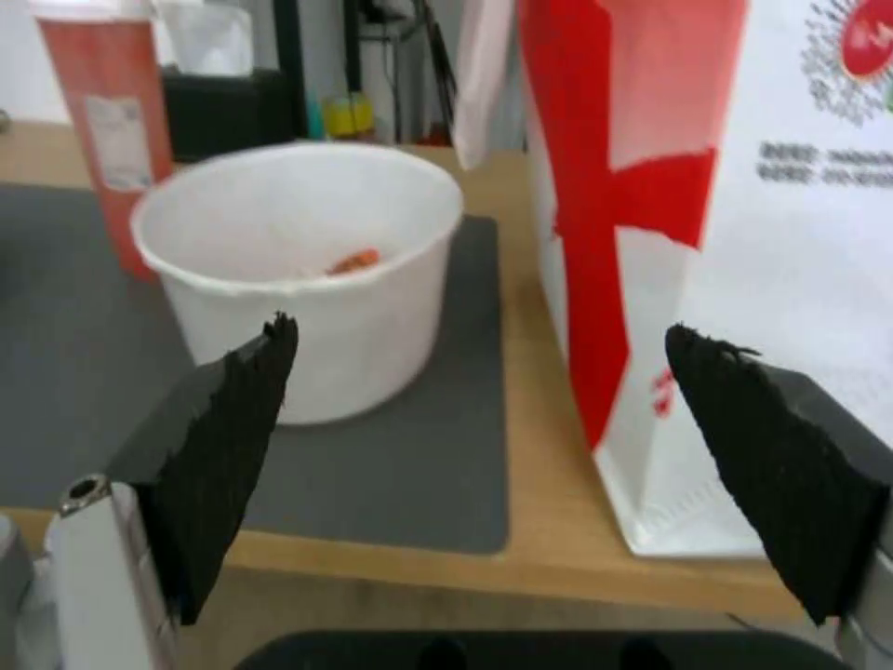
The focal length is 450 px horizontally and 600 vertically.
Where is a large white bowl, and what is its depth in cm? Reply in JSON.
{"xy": [240, 234], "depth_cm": 40.3}
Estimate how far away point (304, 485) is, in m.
0.28
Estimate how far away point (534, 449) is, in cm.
31.4
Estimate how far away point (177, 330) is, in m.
0.38
